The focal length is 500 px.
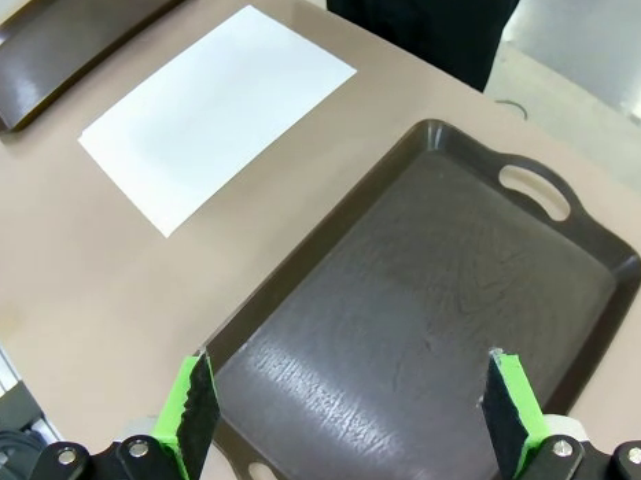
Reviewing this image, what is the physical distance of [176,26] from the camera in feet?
2.153

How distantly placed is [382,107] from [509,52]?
1497 mm

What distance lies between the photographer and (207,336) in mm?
465

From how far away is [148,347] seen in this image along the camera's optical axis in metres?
0.466

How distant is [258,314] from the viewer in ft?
1.488

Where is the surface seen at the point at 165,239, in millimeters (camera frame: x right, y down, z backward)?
(-165, 0, -512)

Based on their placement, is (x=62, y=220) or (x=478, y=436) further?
(x=62, y=220)

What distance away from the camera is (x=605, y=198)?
48.5 centimetres

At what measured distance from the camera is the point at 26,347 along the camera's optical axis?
475mm

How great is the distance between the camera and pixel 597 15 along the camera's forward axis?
6.029 ft

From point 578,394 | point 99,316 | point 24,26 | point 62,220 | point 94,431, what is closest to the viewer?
point 578,394

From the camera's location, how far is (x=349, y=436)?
41.0 cm

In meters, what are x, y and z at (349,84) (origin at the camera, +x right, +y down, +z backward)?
(0.034, -0.187, -0.578)

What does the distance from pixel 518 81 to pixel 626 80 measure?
50.0 cm

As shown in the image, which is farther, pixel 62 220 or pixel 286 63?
pixel 286 63

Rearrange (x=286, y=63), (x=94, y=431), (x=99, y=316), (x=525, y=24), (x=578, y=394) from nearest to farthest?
(x=578, y=394) < (x=94, y=431) < (x=99, y=316) < (x=286, y=63) < (x=525, y=24)

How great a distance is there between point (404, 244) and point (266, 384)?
0.186 meters

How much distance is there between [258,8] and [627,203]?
1.810 ft

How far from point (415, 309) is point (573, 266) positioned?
168 millimetres

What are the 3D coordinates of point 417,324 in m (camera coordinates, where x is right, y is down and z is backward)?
(0.089, 0.078, -0.446)

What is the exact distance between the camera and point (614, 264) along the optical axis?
443 mm

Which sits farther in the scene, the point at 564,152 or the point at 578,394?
the point at 564,152

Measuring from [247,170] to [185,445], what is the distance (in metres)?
0.452
